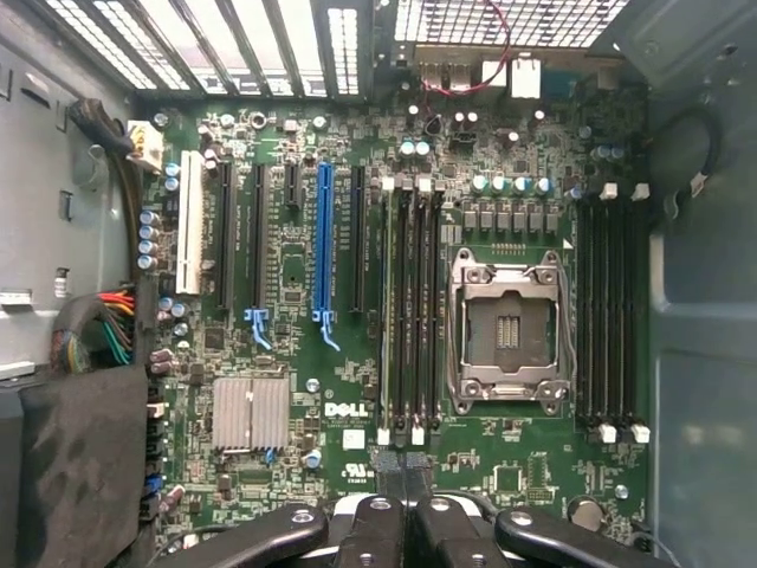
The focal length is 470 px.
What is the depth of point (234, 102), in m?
0.299
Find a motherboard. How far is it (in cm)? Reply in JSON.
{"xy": [403, 284], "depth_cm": 29.4}
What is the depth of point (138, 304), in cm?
26.9
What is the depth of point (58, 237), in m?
0.229
